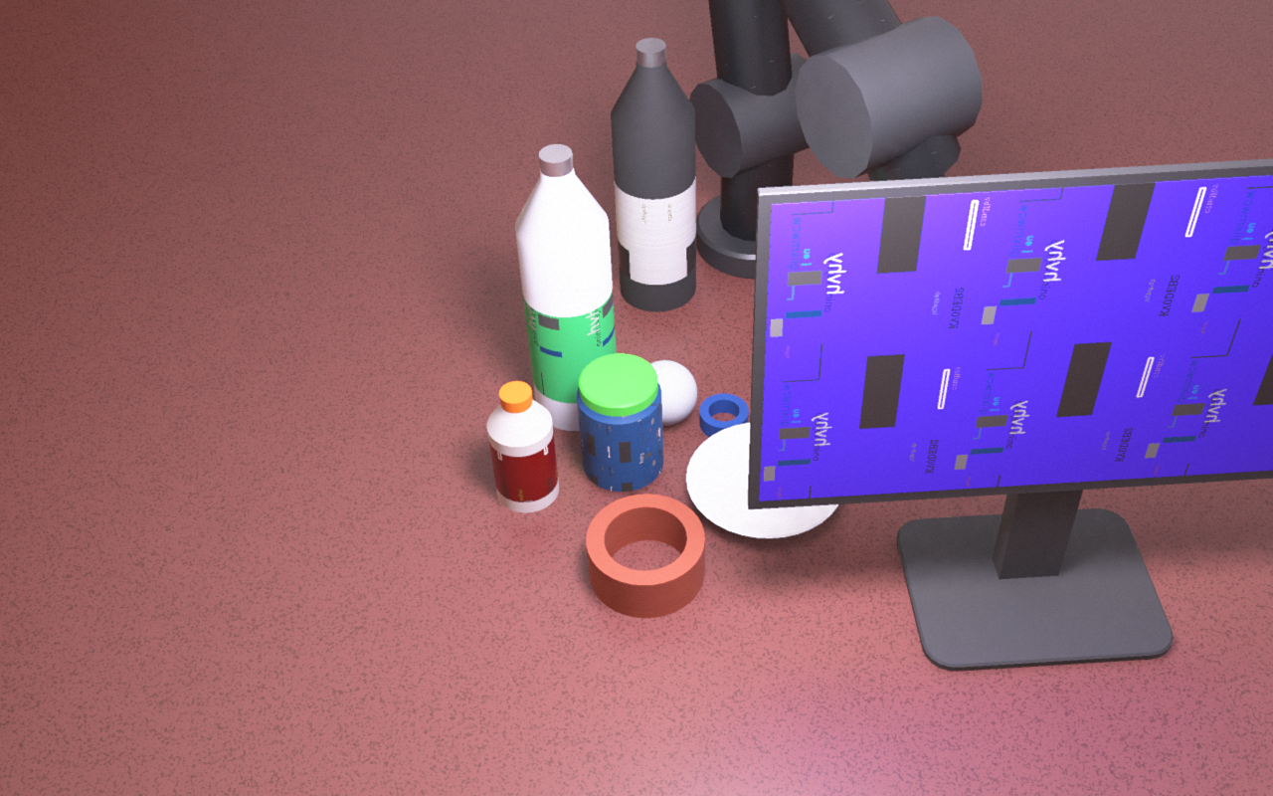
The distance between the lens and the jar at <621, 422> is 1.3 metres.
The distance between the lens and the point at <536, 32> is 2.0 metres.
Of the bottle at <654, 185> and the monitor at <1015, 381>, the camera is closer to the monitor.
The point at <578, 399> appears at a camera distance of 1.3 metres.
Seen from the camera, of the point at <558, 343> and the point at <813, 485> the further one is the point at <558, 343>.
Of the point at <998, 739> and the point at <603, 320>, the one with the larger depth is the point at <603, 320>.
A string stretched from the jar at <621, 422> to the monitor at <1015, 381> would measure 0.4 metres.
